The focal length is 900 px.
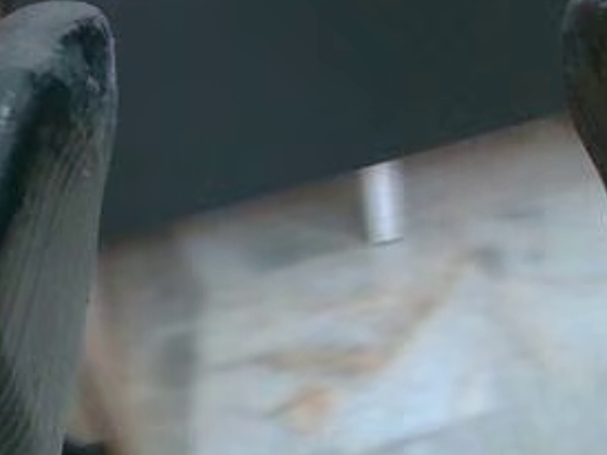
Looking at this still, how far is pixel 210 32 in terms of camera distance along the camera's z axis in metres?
0.880

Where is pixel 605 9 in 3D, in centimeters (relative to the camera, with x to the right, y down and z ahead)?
(3.0, -2.2, 8.8)

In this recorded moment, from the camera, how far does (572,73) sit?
99 millimetres

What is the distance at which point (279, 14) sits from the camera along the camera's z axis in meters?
0.886

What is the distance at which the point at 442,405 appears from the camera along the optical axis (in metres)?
1.078

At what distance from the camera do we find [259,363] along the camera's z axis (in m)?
1.154

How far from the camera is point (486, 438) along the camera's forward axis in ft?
3.394

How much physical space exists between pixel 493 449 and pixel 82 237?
99.7cm

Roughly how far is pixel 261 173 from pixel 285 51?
0.154 meters

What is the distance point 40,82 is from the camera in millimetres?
69

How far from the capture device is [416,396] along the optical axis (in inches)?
42.92

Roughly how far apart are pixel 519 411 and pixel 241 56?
1.675ft

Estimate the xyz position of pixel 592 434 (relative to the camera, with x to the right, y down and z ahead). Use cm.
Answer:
(31.1, 21.9, 102.5)

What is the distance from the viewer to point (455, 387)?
43.11 inches

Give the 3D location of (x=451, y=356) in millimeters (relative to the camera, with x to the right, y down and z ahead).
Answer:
(178, 153, 1131)
